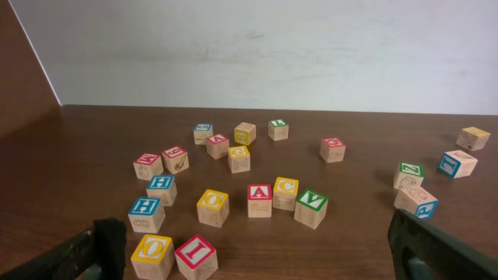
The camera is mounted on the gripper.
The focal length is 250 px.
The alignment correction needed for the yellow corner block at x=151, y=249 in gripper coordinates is 9.7 centimetres left and 13.5 centimetres down.
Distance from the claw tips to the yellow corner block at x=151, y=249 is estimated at 19.7 centimetres.
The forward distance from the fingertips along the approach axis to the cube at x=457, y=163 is 25.3 centimetres.
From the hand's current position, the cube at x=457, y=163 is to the right.
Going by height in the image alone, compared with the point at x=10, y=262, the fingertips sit higher.
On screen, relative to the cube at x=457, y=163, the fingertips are lower.
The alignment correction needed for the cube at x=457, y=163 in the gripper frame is 31.3 centimetres right and 12.5 centimetres down.
